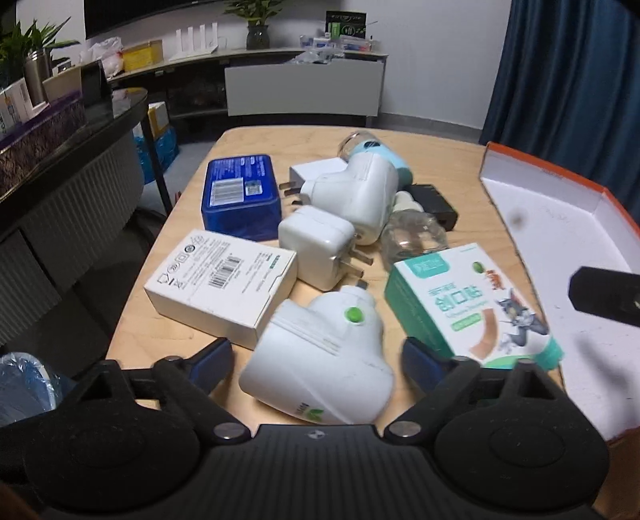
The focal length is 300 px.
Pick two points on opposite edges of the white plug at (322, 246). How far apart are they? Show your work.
Actual span ≈ 4.9 cm
Edges: (300, 208), (341, 278)
Apparent span = √((341 − 300)² + (278 − 208)²) = 81 px
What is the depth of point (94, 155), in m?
0.284
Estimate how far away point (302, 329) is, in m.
0.104
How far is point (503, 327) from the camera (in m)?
0.133
